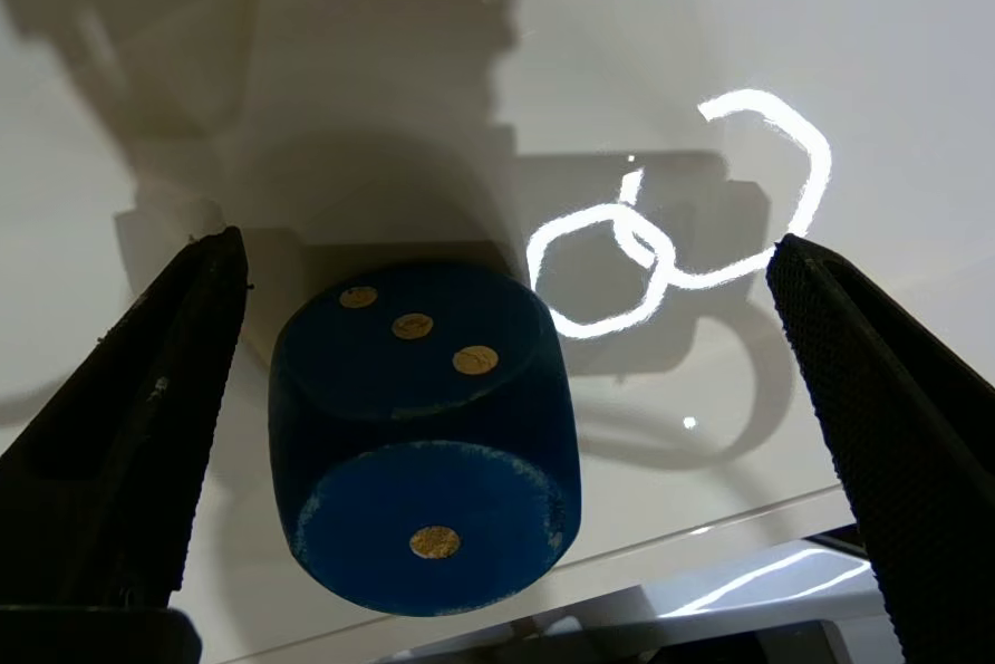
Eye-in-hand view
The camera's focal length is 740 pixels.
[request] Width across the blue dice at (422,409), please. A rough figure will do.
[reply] Close to 5 cm.
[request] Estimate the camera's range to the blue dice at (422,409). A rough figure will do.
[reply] It's 12 cm away.
